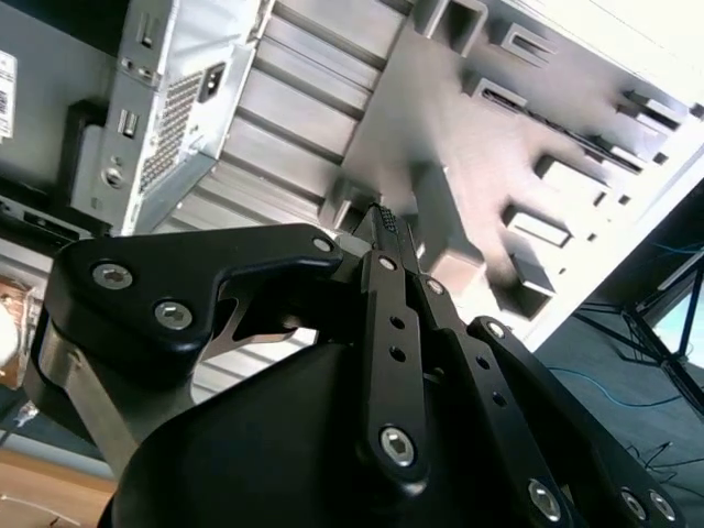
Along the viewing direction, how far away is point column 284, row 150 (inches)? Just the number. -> 13.8
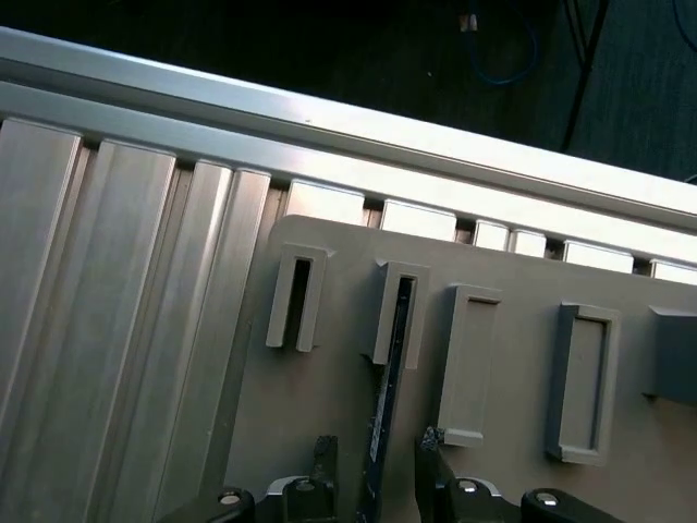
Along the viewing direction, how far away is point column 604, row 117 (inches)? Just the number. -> 41.9
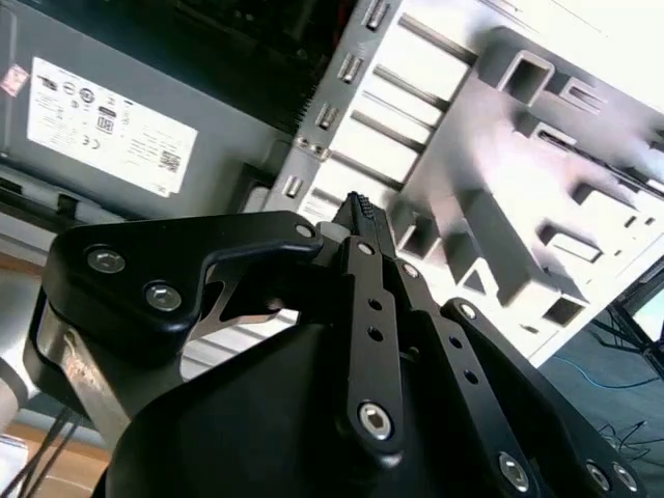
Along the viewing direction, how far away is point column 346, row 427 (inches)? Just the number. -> 2.4
